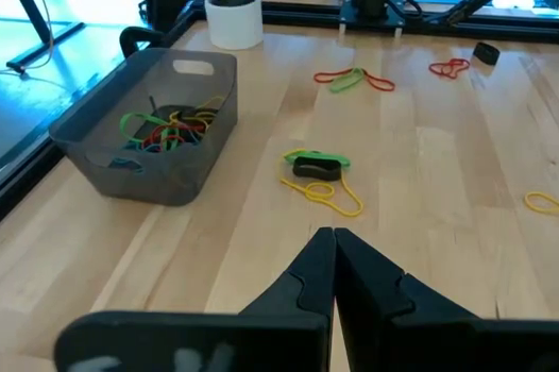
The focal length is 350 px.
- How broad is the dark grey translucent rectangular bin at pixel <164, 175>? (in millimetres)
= 217
